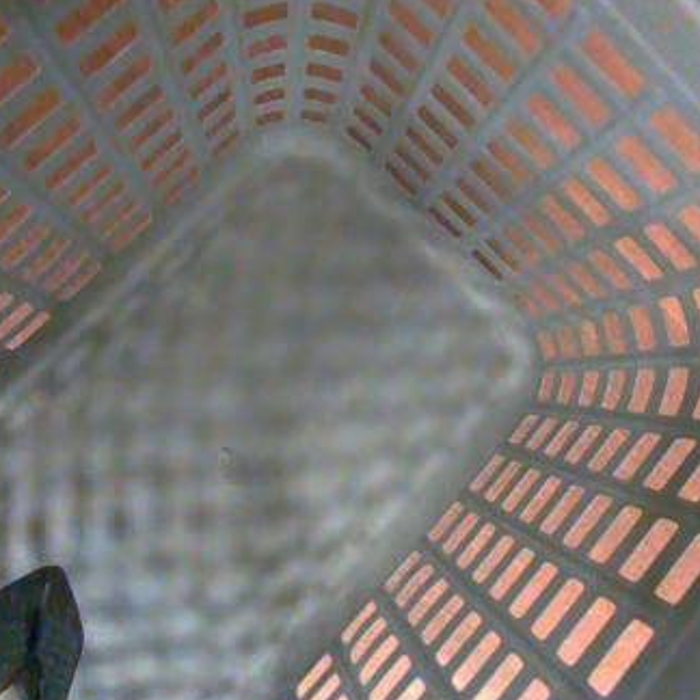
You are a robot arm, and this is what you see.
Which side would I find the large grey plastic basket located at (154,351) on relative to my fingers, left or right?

Left.

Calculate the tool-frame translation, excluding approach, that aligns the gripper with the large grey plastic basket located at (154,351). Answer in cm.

It's 15.3 cm left and 9.8 cm down in the gripper's frame.

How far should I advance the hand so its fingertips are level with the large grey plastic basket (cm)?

28.0 cm from the fingertips.

